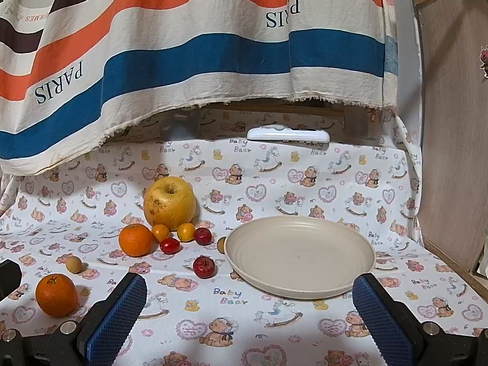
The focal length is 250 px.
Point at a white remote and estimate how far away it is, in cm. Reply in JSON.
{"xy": [289, 135], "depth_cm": 40.2}
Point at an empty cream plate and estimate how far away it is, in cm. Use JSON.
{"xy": [301, 256], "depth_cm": 32.4}
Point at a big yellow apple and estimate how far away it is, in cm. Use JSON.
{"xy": [169, 206], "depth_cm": 36.5}
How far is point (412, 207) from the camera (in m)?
0.43
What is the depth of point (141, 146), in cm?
41.1
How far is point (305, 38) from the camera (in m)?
0.32
